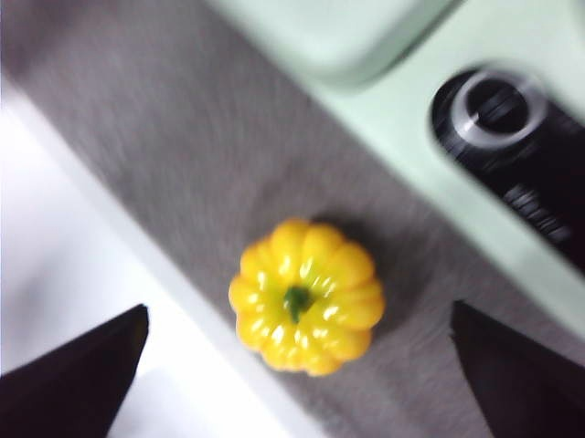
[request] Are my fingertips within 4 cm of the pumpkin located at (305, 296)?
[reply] No.
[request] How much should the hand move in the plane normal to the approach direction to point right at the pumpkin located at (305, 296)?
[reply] Right by 0.2 cm, then down by 4.1 cm.
